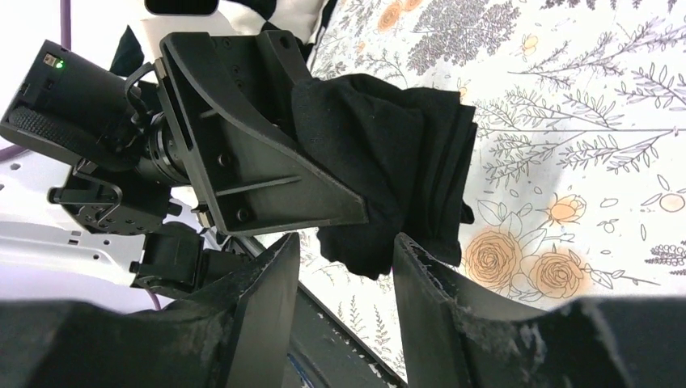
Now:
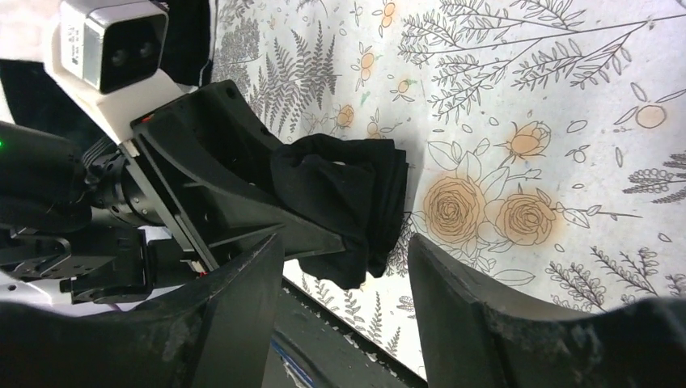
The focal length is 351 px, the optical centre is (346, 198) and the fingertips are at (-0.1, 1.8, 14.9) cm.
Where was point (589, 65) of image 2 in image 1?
[623, 156]
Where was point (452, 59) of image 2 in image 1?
[509, 137]
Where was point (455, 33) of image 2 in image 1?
[515, 117]
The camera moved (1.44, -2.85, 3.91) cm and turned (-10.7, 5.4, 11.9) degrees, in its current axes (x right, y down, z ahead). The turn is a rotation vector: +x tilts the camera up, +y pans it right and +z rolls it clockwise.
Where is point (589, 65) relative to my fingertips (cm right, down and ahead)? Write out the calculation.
Match in image 1: (623, 156)
Lens distortion: small
Without the rotation = (623, 156) rotated by (10.7, -5.4, -11.9) degrees = (565, 39)
Disparity in y = 39 - 65 = -26 px
Pixels from centre = 39 - 198 = -159 px
Depth = (focal length × move down - pixels from centre × move ahead) / disparity = (351 × (-2.85) - (-159) × 3.91) / (-26) = (-1000.35 - (-621.69)) / (-26) = -378.66 / (-26) = 14.6 cm
Right of the camera ≈ 10.3 cm
Down from the camera ≈ -5.6 cm
Offset = (right, down, depth) - fingertips = (10.3, -5.6, 14.6) - (-0.1, 1.8, 14.9) = (10.4, -7.4, -0.3) cm
Between the fingers? no
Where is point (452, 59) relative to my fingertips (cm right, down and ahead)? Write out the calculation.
Match in image 1: (509, 137)
Lens distortion: small
Without the rotation = (509, 137) rotated by (10.7, -5.4, -11.9) degrees = (456, 40)
Disparity in y = 40 - 59 = -19 px
Pixels from centre = 40 - 198 = -158 px
Depth = (focal length × move down - pixels from centre × move ahead) / disparity = (351 × (-2.85) - (-158) × 3.91) / (-19) = (-1000.35 - (-617.78)) / (-19) = -382.57 / (-19) = 20.1 cm
Right of the camera = (x - centre x) × depth / focal length = (452 - 346) × 20.1 / 351 = 6.1 cm
Down from the camera = (y - centre y) × depth / focal length = (59 - 198) × 20.1 / 351 = -8.0 cm
Offset = (right, down, depth) - fingertips = (6.1, -8.0, 20.1) - (-0.1, 1.8, 14.9) = (6.2, -9.8, 5.2) cm
Between the fingers? no
